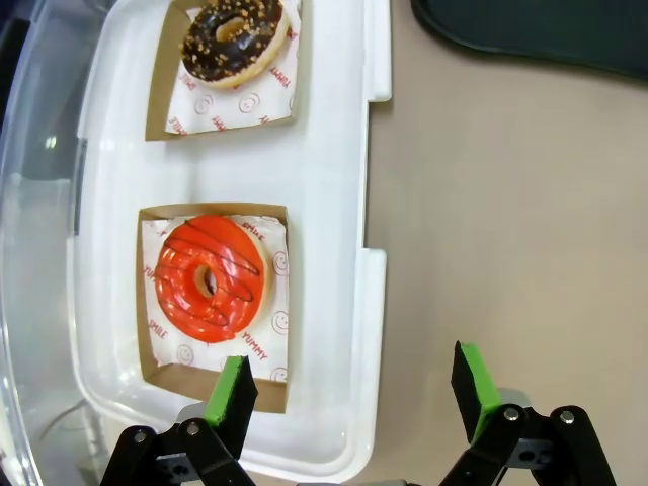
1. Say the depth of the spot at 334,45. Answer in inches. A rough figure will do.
10in
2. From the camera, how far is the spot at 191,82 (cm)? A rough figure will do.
28cm
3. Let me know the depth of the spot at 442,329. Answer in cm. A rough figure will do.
24cm
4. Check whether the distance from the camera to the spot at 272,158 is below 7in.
Nope
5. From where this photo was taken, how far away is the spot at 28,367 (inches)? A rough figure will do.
10in
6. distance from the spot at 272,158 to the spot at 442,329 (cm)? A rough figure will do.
17cm
